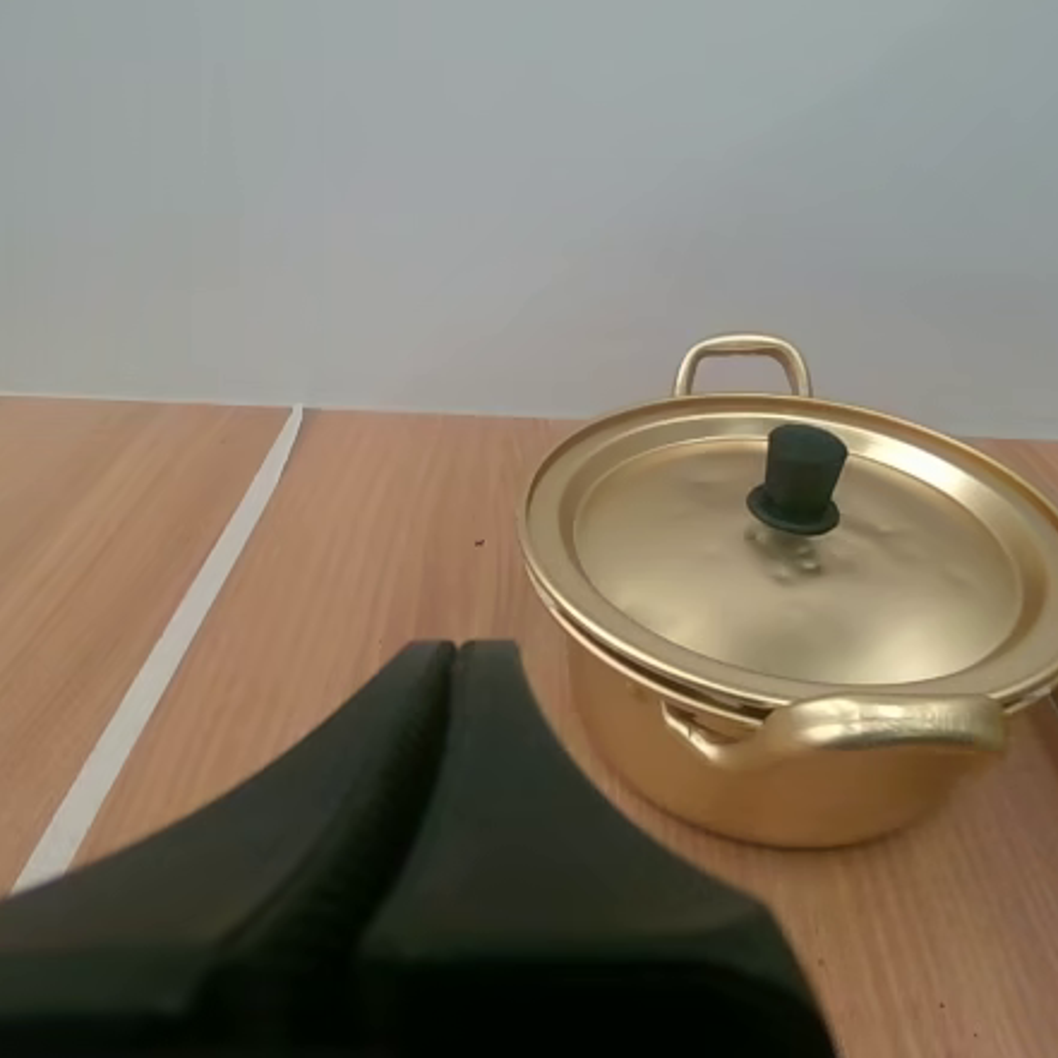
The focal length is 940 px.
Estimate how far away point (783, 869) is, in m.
0.269
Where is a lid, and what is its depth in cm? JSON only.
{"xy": [768, 548], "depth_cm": 27.3}
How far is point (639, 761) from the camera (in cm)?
27.3
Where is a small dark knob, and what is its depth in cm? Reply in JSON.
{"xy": [804, 457], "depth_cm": 27.4}
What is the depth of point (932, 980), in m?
0.241
